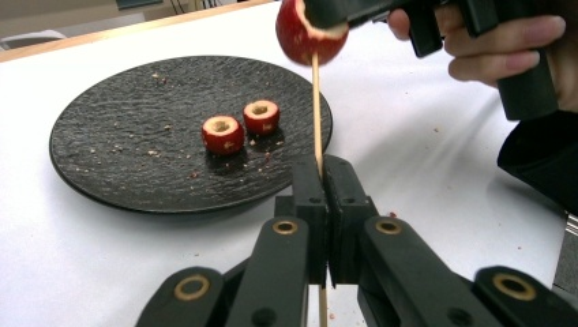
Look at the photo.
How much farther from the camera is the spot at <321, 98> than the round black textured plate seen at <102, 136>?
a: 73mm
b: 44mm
b
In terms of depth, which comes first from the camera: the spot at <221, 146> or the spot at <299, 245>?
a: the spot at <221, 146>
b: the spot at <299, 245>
b
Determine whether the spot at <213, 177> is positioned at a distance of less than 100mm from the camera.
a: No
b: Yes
a
